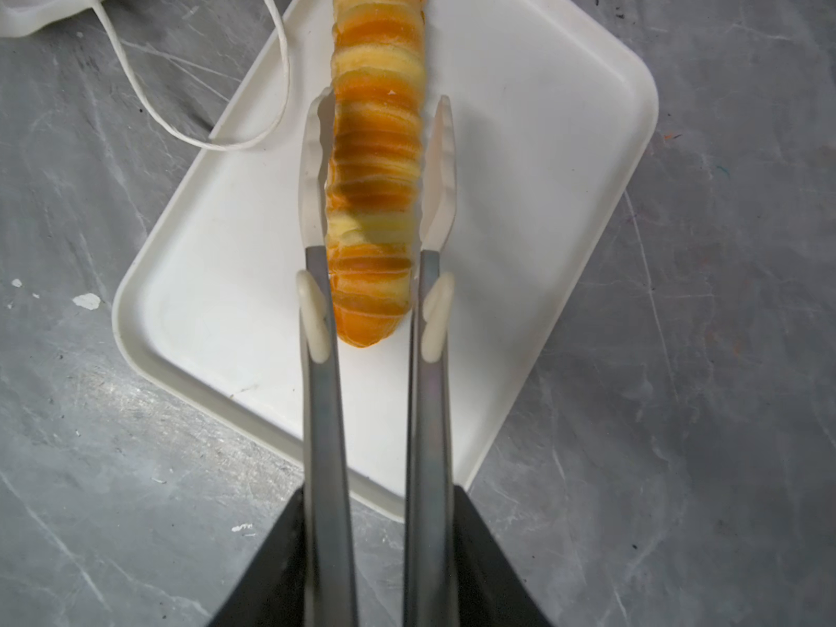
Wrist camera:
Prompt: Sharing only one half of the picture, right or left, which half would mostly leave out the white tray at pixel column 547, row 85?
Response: Left.

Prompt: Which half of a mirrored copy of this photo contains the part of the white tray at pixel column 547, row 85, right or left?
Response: Left.

